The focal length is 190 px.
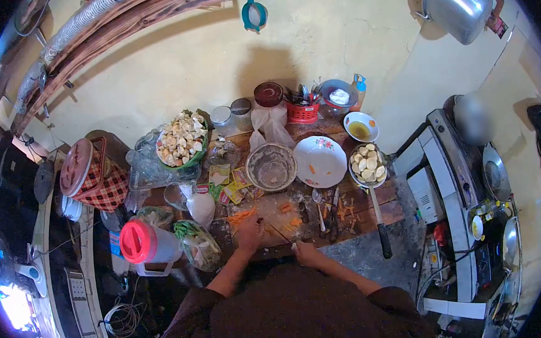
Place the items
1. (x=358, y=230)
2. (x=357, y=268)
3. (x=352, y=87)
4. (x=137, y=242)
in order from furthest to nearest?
1. (x=357, y=268)
2. (x=352, y=87)
3. (x=358, y=230)
4. (x=137, y=242)

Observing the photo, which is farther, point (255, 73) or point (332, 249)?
point (332, 249)

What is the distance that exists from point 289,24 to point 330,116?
1.467 ft

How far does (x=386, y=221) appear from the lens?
0.66m

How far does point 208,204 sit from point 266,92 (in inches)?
17.11

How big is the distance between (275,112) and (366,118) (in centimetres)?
44.5

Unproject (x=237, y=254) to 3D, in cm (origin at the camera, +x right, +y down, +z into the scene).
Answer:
(-9.2, 24.0, 50.2)

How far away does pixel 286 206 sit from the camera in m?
0.67

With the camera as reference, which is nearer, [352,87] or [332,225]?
[332,225]

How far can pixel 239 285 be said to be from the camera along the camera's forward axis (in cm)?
47.0

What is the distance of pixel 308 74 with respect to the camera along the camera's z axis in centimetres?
69.4

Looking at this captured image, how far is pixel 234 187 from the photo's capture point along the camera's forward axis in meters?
0.72

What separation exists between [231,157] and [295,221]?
352 mm

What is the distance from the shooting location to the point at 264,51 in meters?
0.57

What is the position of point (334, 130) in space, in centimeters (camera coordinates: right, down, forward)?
(28.2, -16.9, 81.8)

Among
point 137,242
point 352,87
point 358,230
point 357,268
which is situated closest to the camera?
point 137,242

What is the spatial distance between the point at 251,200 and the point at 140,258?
426 millimetres

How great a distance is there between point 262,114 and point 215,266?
511mm

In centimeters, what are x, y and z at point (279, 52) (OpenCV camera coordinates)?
(3.3, -40.5, 58.5)

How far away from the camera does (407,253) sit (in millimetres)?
1273

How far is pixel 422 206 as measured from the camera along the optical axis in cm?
135.0

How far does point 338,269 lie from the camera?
461mm

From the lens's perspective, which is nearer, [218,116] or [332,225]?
[332,225]
